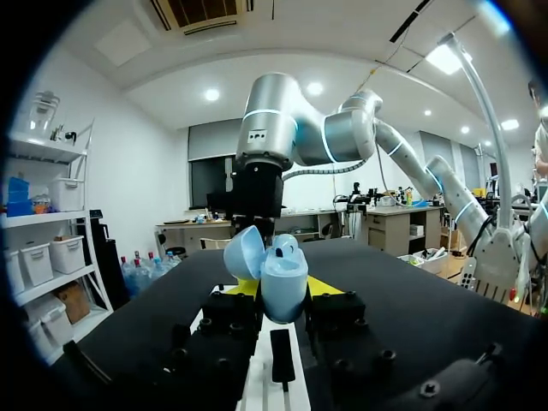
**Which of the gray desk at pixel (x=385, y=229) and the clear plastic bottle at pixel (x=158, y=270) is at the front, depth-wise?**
clear plastic bottle

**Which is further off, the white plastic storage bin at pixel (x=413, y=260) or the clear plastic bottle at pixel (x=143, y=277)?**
white plastic storage bin

